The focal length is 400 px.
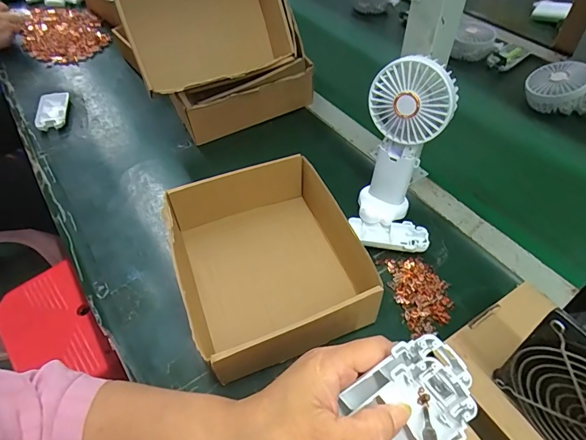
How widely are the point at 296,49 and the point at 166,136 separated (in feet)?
0.777

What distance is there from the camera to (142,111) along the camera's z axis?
660mm

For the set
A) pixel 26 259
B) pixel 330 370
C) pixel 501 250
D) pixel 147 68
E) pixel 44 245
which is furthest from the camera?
pixel 26 259

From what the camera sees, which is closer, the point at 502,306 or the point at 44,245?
the point at 502,306

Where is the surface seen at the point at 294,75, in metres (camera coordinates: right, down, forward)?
(0.002, -0.215, 0.591)

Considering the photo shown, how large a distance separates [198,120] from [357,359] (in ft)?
1.429

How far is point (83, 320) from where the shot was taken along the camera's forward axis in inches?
29.81

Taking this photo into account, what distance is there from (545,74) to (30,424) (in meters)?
0.787

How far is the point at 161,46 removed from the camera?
73.9cm

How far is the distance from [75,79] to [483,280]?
0.772 m

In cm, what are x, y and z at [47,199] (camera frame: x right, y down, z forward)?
(-35.2, -2.9, 57.0)

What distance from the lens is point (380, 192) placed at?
0.496 meters

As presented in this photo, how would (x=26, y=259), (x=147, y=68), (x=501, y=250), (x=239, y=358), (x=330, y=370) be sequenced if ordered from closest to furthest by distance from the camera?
(x=330, y=370)
(x=239, y=358)
(x=501, y=250)
(x=147, y=68)
(x=26, y=259)

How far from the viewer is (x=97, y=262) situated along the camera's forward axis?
18.96 inches

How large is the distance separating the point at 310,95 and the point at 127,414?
20.50 inches

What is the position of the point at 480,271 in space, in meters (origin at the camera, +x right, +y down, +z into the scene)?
(0.215, 0.059, 0.454)

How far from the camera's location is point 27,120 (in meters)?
0.666

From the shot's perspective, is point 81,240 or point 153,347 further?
point 81,240

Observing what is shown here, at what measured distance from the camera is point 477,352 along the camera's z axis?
347mm

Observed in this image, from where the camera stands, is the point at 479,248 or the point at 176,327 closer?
the point at 176,327

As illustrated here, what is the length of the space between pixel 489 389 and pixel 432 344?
0.130 m

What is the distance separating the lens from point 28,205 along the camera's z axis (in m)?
0.914

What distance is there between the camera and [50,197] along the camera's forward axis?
0.567 m
